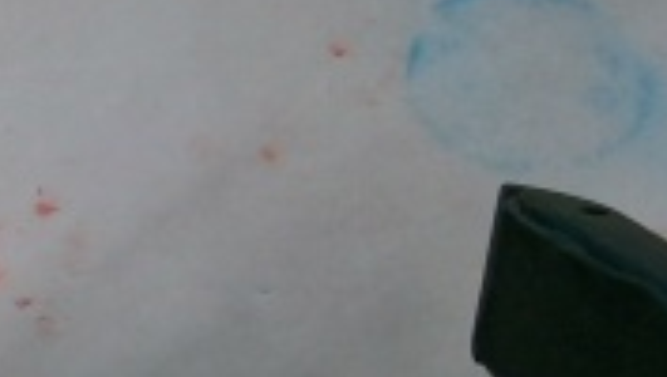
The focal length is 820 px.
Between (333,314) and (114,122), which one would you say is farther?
(114,122)

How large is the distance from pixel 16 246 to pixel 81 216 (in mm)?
14

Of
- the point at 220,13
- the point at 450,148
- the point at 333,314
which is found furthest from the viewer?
the point at 220,13

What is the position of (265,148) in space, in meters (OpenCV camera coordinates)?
(-0.014, -0.008, 0.167)

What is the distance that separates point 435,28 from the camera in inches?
7.26

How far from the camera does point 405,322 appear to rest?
0.147 m

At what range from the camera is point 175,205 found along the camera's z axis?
15.9cm

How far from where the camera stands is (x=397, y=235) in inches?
6.17

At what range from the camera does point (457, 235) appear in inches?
6.17

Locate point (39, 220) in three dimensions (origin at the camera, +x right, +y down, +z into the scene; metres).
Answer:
(-0.059, 0.006, 0.157)

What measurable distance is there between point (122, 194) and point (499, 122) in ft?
0.244

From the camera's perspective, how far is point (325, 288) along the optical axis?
150mm

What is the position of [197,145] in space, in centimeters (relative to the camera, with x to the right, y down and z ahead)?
(-2.8, -0.9, 16.8)

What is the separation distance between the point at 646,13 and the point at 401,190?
6.4 cm

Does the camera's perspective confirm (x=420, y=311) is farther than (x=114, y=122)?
No

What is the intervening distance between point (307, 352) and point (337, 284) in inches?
0.57

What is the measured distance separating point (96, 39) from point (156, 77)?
0.063 ft

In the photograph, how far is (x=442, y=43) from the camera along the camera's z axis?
0.597ft

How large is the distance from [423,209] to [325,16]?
52mm

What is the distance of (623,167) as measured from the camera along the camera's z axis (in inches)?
6.51

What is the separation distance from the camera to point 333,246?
6.10 inches

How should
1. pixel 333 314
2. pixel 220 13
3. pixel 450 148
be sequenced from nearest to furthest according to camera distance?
pixel 333 314 → pixel 450 148 → pixel 220 13
